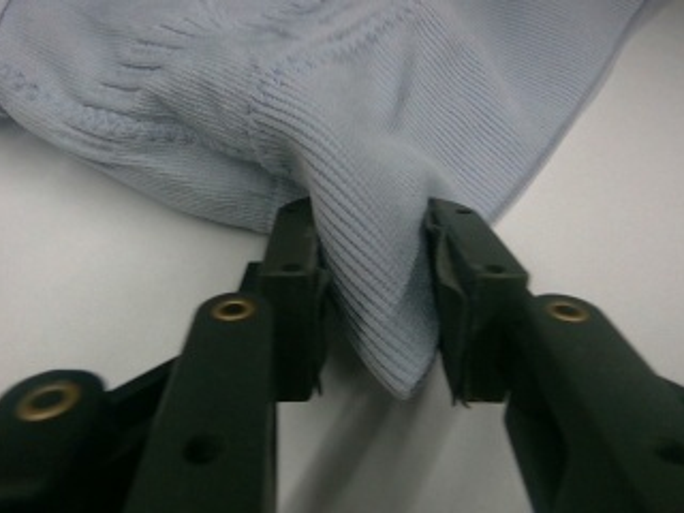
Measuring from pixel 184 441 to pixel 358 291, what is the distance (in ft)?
0.165

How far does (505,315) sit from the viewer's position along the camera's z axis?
7.7cm

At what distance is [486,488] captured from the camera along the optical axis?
10.7cm

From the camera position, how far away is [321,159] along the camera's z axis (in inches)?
3.84

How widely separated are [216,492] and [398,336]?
5.4cm

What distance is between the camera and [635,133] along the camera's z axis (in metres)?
0.152

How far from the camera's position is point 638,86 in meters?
0.161

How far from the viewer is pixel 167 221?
13.9cm

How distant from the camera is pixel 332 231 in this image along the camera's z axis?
3.79 inches

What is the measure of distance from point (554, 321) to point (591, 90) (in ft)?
0.413

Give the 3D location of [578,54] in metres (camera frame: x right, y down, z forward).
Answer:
(0.084, -0.072, 0.163)

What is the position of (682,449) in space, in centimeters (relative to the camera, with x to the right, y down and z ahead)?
(3.7, 2.1, 5.0)

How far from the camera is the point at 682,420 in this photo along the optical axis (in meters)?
0.053

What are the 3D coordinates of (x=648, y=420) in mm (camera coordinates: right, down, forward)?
(35, 19, 53)

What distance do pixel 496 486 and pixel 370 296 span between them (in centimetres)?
5.6

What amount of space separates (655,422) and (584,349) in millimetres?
13

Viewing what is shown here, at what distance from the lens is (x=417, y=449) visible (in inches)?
4.37
